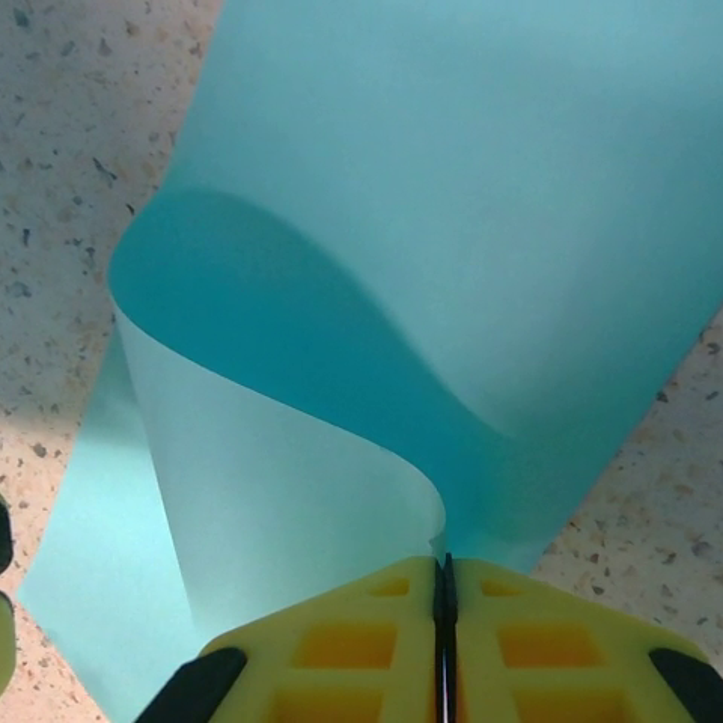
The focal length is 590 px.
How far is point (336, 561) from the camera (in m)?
0.11
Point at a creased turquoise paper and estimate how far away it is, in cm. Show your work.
Position in the image: (442, 232)
Opposite edges: (184, 126), (622, 438)
Apparent span = √((622 − 184)² + (438 − 126)²) = 538 px
True span ≈ 9.6 cm
Depth = focal length × true span / apparent span = 590 × 9.6 / 538 = 10.5 cm
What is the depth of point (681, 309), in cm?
8.8
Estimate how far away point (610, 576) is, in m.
0.10
